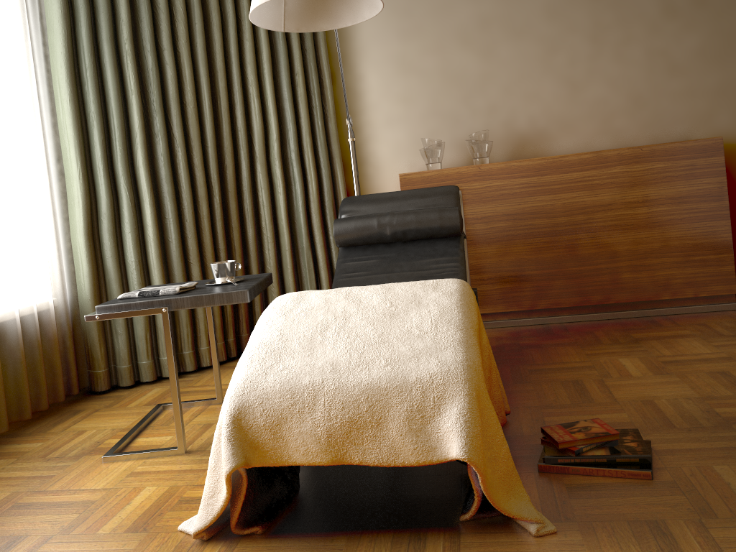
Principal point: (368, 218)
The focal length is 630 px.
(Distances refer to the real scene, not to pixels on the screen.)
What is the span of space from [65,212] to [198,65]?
995 mm

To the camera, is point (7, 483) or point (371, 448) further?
point (7, 483)

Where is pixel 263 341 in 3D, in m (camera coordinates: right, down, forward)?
(-0.27, 0.32, 1.67)

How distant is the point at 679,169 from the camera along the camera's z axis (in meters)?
3.28

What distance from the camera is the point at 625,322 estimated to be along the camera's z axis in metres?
3.27

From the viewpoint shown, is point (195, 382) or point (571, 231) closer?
point (195, 382)

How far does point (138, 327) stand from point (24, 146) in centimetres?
97

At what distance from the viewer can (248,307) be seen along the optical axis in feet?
11.7

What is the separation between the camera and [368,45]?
3.95m

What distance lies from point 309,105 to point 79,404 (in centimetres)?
198

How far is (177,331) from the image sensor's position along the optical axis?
317cm

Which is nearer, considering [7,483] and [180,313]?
[7,483]

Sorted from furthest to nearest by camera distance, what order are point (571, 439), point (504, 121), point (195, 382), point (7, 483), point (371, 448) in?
1. point (504, 121)
2. point (195, 382)
3. point (7, 483)
4. point (571, 439)
5. point (371, 448)

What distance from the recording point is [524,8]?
12.4 feet

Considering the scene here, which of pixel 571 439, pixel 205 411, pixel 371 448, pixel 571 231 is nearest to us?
pixel 371 448

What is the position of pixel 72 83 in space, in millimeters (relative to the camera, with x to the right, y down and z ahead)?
(-1363, -626, 2925)

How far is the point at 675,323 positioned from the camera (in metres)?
3.14

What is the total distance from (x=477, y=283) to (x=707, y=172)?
4.28 feet

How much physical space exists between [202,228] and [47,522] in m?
1.76

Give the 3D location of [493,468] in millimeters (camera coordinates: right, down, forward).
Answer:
(279, 557, 1415)

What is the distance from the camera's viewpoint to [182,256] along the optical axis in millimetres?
3173

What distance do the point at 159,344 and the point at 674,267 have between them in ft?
8.67

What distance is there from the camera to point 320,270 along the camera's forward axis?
3.66 metres
